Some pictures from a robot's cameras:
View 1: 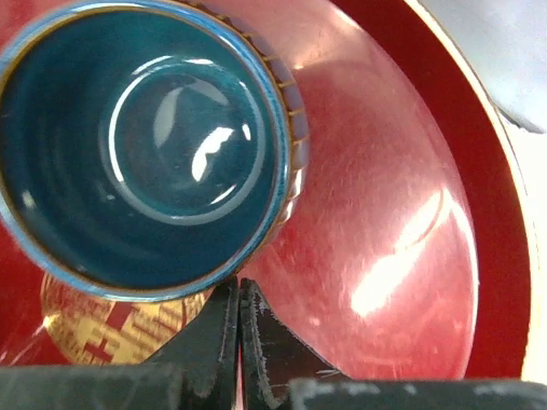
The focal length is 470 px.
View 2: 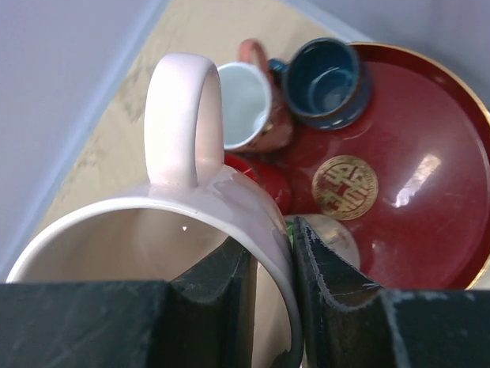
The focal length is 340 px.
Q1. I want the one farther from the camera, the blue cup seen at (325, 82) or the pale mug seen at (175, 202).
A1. the blue cup

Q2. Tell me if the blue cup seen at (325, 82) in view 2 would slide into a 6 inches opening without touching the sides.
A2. yes

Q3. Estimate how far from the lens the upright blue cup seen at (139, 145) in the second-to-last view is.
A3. around 6.0 inches

